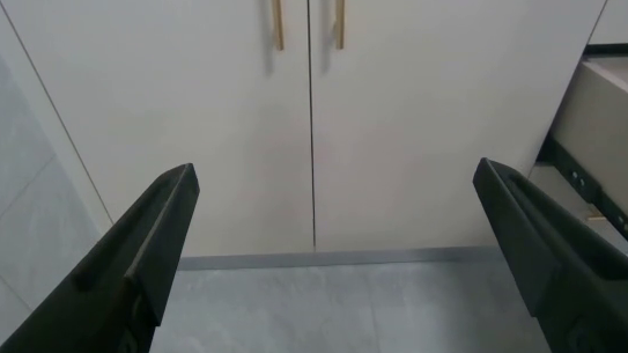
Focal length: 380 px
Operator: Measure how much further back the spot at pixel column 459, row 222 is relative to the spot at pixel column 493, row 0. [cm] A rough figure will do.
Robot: 27
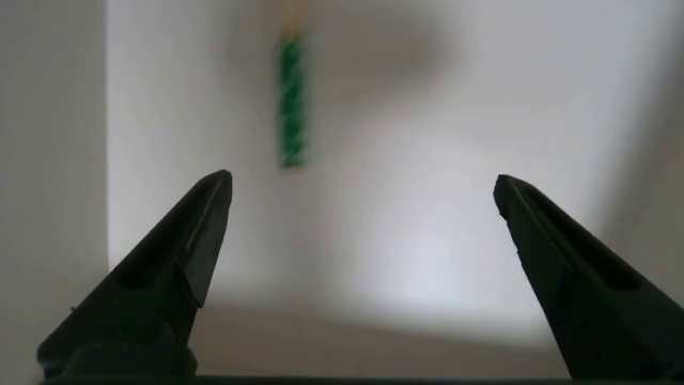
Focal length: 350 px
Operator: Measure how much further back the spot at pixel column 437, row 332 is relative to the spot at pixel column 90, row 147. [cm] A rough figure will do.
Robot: 5
